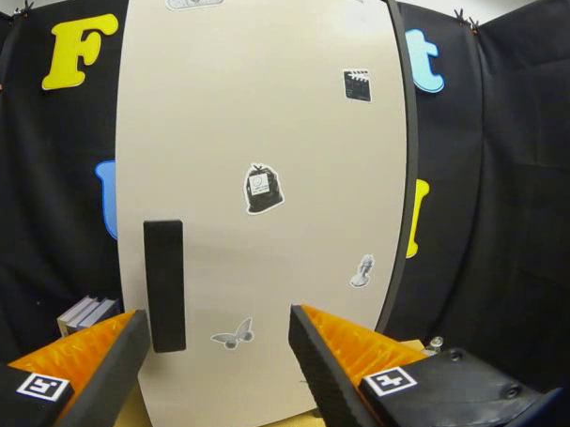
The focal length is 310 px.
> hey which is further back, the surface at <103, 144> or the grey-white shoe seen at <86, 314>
The surface at <103, 144>.
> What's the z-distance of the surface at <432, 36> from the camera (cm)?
Roughly 82.2 cm.
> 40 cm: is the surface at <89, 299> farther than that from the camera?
Yes.
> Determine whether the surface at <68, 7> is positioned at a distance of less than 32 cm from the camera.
No.
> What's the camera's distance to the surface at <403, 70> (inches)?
Roughly 13.4 in.
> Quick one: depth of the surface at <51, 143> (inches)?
Roughly 27.8 in.
